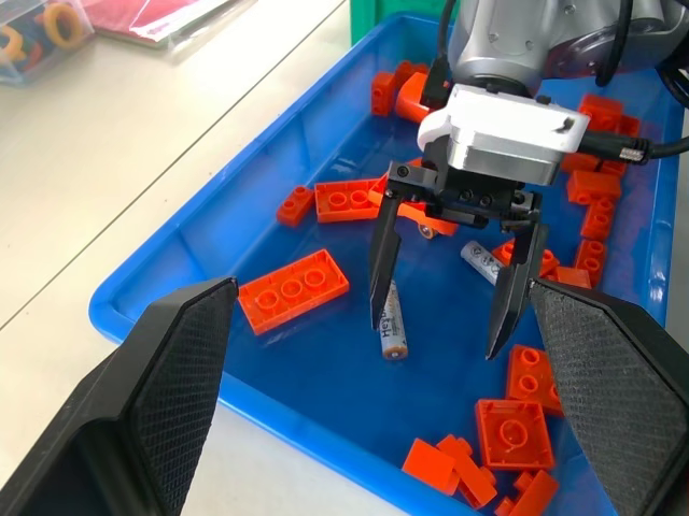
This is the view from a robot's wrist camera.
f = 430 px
Measured from the camera, the closer of the point at (140,268) and the point at (521,157) is the point at (521,157).
The 3D distance between the point at (311,290) and the point at (521,157) comes to 13.6 cm.
The depth of the point at (460,439) is 19.2 cm.
The additional distance from the camera to the point at (129,269), beyond the point at (458,132), is 5.1 cm.
